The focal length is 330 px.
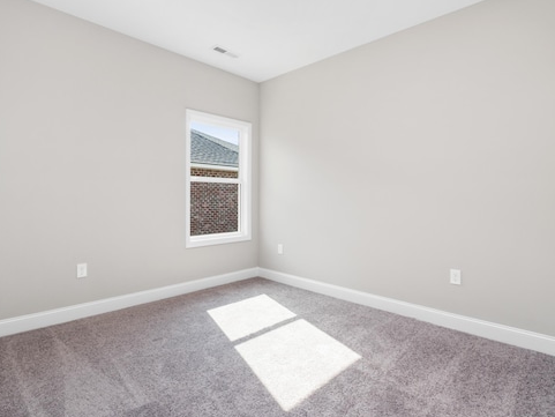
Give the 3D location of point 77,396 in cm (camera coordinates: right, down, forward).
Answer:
(-109, 102, 184)

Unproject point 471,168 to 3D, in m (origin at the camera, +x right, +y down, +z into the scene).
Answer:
(1.55, -0.33, 2.64)

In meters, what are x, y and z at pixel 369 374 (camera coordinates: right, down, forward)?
(0.57, 1.02, 2.07)

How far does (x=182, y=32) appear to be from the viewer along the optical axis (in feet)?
10.3

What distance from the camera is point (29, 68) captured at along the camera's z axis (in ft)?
8.65

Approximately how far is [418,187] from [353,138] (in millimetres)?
865

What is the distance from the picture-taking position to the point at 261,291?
3793 millimetres

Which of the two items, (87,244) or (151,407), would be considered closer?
(151,407)

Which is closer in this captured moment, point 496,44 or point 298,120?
point 496,44

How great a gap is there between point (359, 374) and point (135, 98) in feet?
10.2

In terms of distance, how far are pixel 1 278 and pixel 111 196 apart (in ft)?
3.36

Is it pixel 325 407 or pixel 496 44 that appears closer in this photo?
pixel 325 407

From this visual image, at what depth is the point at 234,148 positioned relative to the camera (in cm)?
436

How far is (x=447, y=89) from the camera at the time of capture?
9.02 feet

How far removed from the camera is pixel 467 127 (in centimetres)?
264

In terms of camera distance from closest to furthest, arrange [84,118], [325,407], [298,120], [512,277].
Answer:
1. [325,407]
2. [512,277]
3. [84,118]
4. [298,120]

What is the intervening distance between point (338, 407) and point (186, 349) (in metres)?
1.17

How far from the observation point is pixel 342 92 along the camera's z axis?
138 inches

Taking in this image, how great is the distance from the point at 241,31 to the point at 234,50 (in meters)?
0.41

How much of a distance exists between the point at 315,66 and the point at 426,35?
1.26m

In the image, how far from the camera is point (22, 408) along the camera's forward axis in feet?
5.71

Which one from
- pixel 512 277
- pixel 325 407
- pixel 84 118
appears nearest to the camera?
pixel 325 407

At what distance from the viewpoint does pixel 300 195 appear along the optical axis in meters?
3.96
